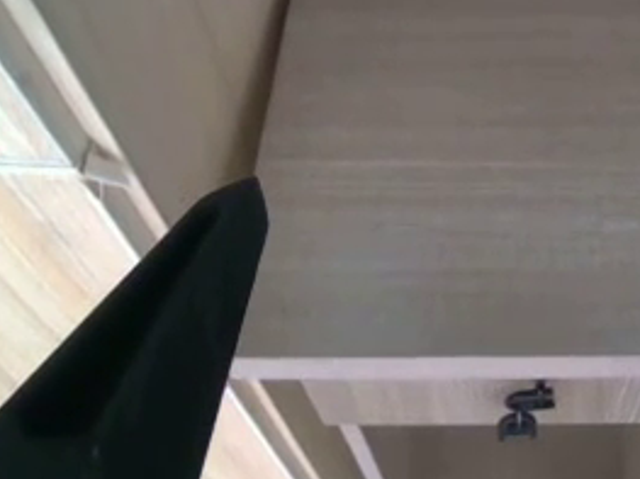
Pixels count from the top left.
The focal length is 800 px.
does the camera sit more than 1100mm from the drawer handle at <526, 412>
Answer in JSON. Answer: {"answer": false}
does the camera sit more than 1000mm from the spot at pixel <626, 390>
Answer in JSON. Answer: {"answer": false}
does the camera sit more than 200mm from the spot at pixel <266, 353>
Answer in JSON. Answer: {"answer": true}
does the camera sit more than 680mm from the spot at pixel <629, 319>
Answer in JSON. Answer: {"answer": false}
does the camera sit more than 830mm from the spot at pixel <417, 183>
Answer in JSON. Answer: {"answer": false}
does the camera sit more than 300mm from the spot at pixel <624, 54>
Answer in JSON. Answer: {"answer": true}
